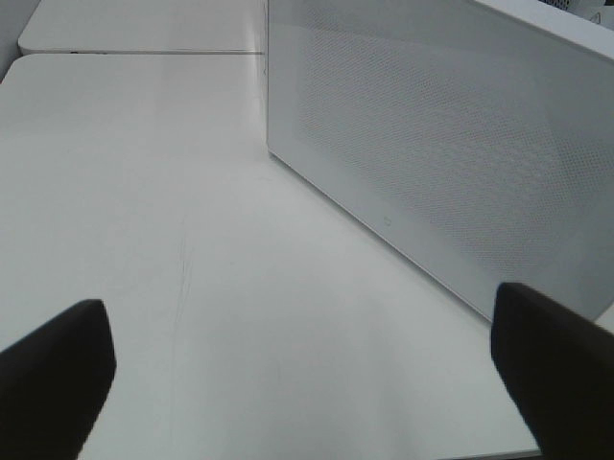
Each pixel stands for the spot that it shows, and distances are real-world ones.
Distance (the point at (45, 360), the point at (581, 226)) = 0.315 m
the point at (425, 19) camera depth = 0.320 m
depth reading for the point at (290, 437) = 0.352 m
